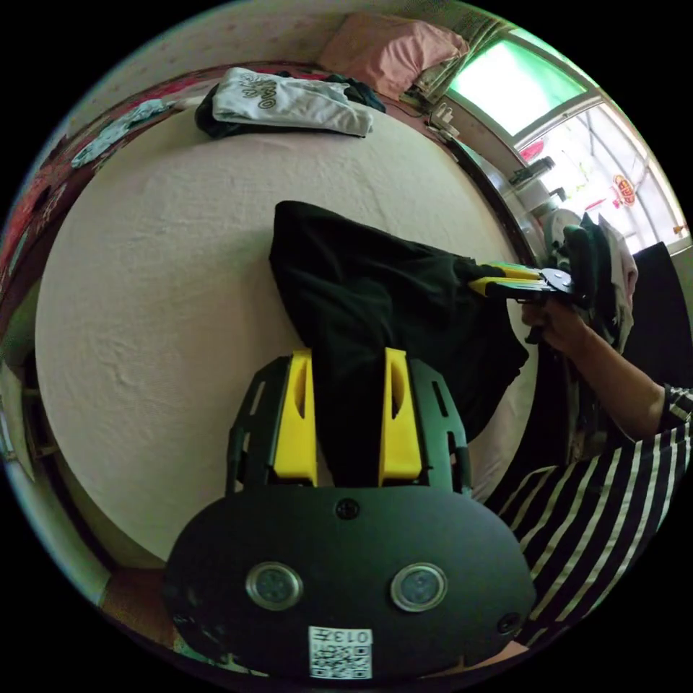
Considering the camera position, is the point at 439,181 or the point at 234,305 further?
the point at 439,181

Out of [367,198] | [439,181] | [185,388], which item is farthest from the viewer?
[439,181]

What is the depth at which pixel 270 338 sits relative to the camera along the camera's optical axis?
20.1 centimetres

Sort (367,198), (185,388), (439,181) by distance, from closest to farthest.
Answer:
1. (185,388)
2. (367,198)
3. (439,181)

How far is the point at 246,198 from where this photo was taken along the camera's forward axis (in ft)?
0.690

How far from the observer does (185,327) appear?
16.7 cm

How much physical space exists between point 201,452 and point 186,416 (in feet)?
0.125

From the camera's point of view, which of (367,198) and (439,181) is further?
(439,181)

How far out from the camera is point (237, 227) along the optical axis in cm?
20.2

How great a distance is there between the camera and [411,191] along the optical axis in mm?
345

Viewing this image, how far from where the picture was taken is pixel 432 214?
1.161 feet

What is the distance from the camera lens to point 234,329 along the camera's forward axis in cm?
18.8

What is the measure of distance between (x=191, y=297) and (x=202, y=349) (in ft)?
0.196

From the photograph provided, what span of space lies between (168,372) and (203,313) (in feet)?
0.231

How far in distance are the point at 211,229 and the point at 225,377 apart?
0.184 m

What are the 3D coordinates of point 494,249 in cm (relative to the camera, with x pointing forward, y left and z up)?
(45.4, -42.1, 29.9)

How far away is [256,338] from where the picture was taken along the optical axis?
195mm

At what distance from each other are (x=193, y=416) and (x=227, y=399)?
4.1 centimetres

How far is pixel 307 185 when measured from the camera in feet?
0.820

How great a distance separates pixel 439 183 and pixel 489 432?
24.77 inches

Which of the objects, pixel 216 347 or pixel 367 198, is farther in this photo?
pixel 367 198

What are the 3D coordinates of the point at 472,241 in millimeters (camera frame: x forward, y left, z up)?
(402, -302, 273)

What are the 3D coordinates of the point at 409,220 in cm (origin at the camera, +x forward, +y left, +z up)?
(31.9, -11.0, 24.4)
